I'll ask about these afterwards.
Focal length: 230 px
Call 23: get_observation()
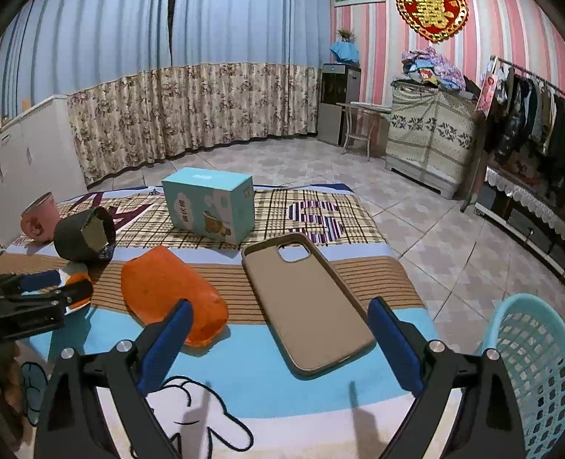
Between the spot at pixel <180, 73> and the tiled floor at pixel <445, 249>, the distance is 2.54 m.
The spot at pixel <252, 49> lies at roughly 1.88 m from the camera.
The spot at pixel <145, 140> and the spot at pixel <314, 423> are 2.37 m apart.
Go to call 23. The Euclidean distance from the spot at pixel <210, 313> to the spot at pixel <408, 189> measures 1.86 m.
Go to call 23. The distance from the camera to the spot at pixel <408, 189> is 1.63 m.
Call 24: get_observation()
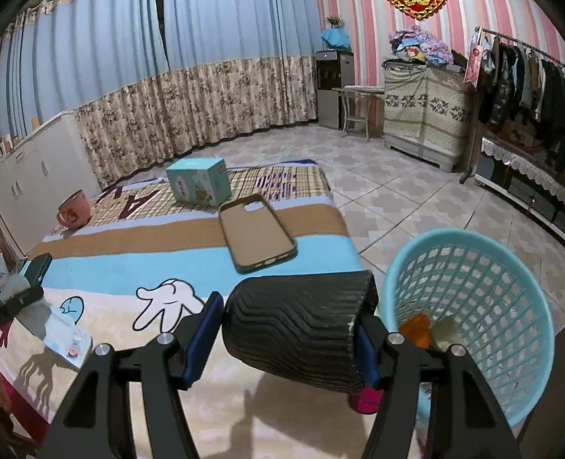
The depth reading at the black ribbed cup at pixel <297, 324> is 0.09 m.
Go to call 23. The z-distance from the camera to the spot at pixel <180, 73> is 1.65 m.
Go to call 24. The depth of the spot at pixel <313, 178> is 0.42 m.
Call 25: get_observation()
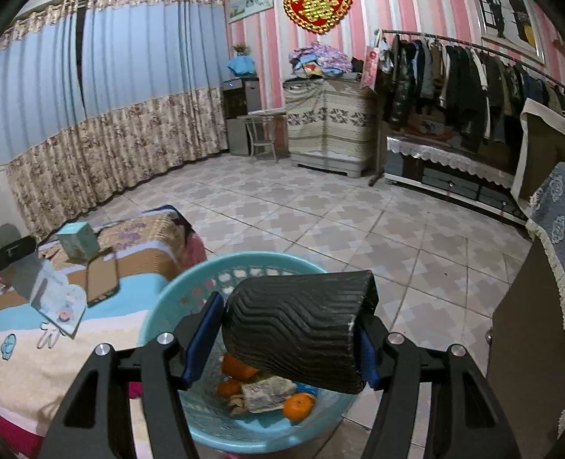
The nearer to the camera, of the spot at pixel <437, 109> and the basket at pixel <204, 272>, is the basket at pixel <204, 272>.
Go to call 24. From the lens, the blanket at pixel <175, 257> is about 0.28 m away.
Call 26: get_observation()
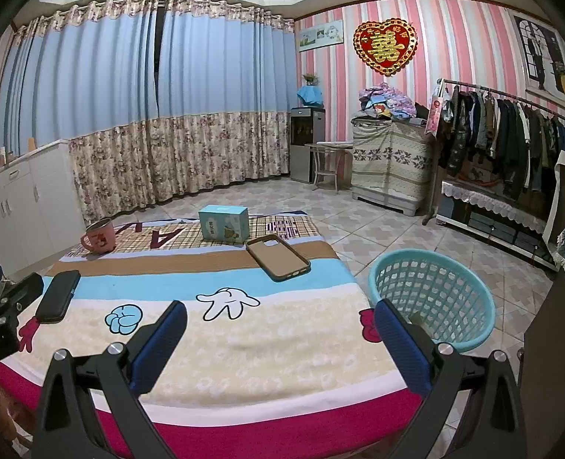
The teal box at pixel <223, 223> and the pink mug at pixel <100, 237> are 0.32 m apart.
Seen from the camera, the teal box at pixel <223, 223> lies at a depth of 0.50 m.
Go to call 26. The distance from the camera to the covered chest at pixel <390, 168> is 1.94 m.
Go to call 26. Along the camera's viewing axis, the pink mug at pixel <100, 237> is 0.42 m out.
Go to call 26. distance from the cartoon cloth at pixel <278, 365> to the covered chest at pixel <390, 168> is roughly 2.12 m
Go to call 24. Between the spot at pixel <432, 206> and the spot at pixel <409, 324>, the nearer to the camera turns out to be the spot at pixel <409, 324>.
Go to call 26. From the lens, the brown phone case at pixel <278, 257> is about 0.44 m away.
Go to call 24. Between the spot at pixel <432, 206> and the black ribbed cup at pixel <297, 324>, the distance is 1.40 m.
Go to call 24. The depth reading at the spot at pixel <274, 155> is 1.94 m.
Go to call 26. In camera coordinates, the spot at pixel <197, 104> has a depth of 2.20 m.
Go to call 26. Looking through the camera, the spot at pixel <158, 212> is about 2.11 m away.
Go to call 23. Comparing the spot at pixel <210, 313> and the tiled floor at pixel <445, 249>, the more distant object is the tiled floor at pixel <445, 249>.
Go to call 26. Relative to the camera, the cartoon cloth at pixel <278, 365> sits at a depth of 0.23 m.
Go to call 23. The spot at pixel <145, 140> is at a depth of 1.79 m.
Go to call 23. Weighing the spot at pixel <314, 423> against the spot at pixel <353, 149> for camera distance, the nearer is the spot at pixel <314, 423>.
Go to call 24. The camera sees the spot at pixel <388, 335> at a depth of 0.07 m.
